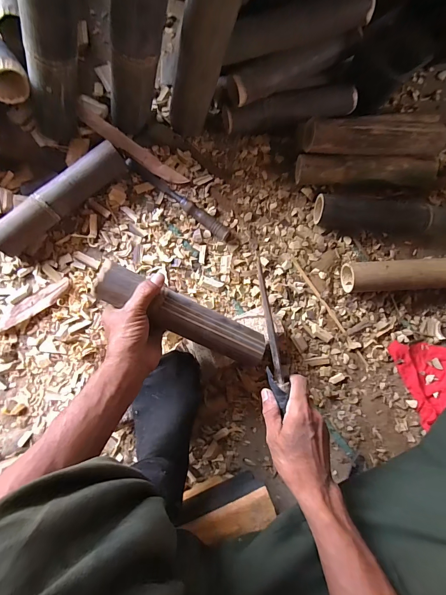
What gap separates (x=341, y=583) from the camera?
325 mm

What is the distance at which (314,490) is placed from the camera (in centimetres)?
37.0

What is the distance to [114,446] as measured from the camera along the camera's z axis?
1.735ft

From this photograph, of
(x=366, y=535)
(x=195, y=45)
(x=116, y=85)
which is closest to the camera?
(x=366, y=535)

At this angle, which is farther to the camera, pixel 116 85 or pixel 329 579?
pixel 116 85

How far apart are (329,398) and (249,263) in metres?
0.298

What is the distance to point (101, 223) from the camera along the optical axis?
1.925 ft

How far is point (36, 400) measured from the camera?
537 mm

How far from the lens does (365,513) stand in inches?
16.54

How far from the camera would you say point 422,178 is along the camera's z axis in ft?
1.993

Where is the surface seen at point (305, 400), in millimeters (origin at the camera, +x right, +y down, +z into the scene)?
(110, 136, 415)

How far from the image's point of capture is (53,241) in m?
0.574

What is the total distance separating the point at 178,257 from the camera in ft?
1.943

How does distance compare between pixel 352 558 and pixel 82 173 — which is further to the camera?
pixel 82 173

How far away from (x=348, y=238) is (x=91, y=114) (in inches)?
21.71

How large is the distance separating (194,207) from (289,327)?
0.952ft

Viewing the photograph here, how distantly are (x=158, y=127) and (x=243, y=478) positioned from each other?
0.669 meters

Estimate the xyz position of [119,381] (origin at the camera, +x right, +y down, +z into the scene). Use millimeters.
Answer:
(-124, 100, 374)

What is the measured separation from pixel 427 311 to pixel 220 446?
478mm

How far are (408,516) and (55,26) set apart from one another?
80.5cm

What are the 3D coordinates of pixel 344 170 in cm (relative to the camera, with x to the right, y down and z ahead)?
(23.0, -23.9, 58.8)

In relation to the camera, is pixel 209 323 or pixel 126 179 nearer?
pixel 209 323

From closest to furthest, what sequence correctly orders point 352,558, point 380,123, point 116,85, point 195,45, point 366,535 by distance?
point 352,558 < point 366,535 < point 195,45 < point 116,85 < point 380,123
